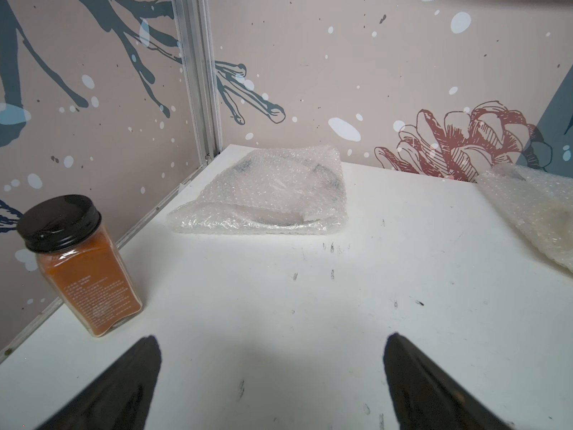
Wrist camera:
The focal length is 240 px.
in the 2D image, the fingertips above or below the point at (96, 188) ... Below.
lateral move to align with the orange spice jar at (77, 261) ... Left by 13.1 centimetres.
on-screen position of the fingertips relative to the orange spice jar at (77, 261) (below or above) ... Below.
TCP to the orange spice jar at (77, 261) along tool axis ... 7.0 centimetres.
